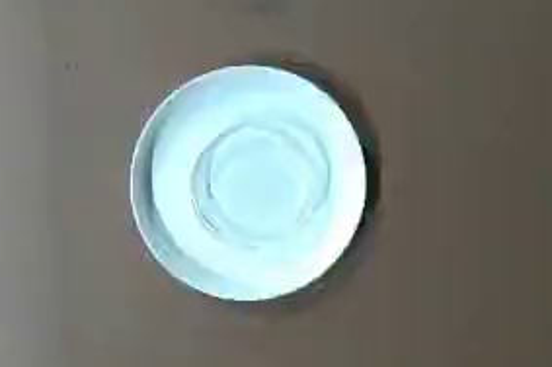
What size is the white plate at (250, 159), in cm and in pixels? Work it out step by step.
True size: about 18.5 cm
Edge pixels: (248, 65), (248, 299)
Size in the image = 299 - 65 = 234 px
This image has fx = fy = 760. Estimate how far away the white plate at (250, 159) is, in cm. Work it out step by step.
Distance = focal length * true size / size in the image = 760 * 18.5 / 234 = 60.1 cm
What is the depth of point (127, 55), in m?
0.595
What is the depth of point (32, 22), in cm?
59.1
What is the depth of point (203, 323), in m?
0.620
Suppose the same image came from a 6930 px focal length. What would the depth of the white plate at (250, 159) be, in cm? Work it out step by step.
Distance = focal length * true size / size in the image = 6930 * 18.5 / 234 = 547.9 cm
